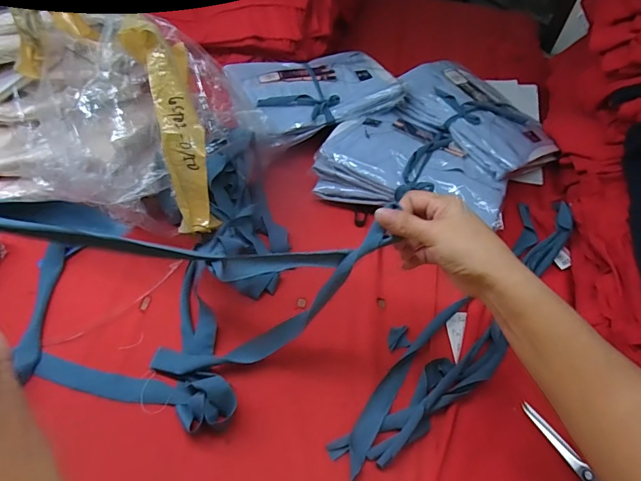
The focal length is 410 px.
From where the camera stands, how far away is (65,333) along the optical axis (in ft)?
1.59

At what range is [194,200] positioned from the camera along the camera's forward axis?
44.4cm

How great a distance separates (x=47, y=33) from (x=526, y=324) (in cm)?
64.3

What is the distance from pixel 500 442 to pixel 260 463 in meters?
0.24

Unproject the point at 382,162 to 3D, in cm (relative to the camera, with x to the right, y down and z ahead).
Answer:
(8.5, -10.6, 56.1)

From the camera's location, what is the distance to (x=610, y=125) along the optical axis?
23.10 inches

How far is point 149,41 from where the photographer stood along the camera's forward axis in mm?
439

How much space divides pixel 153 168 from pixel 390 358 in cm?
34.7

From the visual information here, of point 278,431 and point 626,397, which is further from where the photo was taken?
point 278,431

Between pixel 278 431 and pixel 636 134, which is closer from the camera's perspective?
pixel 278 431

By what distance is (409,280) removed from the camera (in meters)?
0.53

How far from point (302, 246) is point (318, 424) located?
23.2 cm

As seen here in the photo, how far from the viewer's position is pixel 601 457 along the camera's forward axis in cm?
28.8

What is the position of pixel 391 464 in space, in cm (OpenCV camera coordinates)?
(7.1, 22.2, 40.6)

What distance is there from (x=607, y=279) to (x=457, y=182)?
0.21 m

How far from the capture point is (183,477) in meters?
0.40

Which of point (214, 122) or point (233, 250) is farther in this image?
point (214, 122)

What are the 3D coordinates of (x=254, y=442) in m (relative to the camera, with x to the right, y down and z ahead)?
(-0.067, 0.205, 0.421)

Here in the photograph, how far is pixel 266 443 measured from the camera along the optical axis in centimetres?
42.0

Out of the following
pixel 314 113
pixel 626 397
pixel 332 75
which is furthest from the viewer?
pixel 332 75

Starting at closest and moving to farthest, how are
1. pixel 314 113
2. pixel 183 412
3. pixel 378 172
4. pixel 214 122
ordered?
pixel 183 412 → pixel 214 122 → pixel 378 172 → pixel 314 113

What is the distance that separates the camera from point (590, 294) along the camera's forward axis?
1.596 feet

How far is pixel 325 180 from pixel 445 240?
0.29 metres
